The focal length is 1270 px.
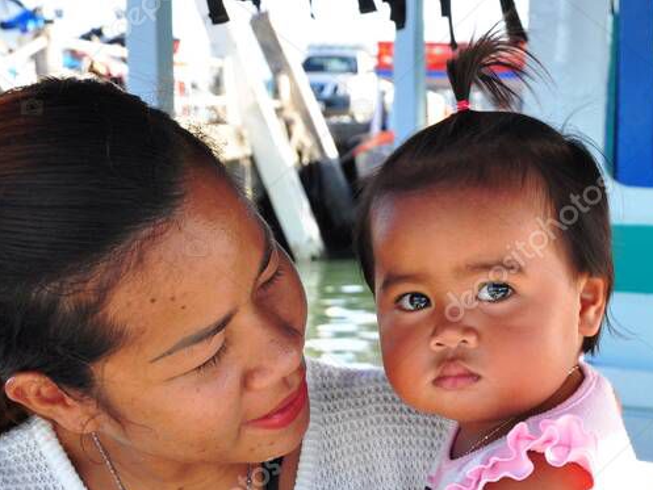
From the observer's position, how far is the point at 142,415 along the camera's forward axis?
1705mm

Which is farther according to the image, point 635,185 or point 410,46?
point 410,46

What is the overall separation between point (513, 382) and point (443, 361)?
9 centimetres

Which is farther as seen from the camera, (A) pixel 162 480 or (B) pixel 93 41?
(B) pixel 93 41

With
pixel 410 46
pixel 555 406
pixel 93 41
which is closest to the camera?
pixel 555 406

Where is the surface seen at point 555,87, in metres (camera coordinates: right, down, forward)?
(0.91, -0.63, 5.08)

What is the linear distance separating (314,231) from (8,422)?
1618 cm

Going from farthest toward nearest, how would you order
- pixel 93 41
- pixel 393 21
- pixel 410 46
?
pixel 93 41 > pixel 410 46 > pixel 393 21

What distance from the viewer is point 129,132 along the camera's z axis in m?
1.72

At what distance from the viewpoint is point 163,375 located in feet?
5.48

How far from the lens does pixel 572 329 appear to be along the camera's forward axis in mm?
1674

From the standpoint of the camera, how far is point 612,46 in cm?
502

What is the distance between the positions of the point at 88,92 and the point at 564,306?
0.70 m

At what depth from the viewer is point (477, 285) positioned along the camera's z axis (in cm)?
164

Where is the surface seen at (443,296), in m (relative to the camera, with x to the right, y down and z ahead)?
(0.15, 0.07, 1.66)

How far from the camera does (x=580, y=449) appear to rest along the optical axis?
1468 mm

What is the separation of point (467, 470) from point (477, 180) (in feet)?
1.32

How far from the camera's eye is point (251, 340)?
1689 millimetres

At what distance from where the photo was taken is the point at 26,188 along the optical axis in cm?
165

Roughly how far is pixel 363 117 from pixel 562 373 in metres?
27.0

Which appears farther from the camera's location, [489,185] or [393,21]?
[393,21]

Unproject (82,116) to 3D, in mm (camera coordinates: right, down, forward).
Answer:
(-316, -166, 1715)

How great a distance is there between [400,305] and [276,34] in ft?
60.4
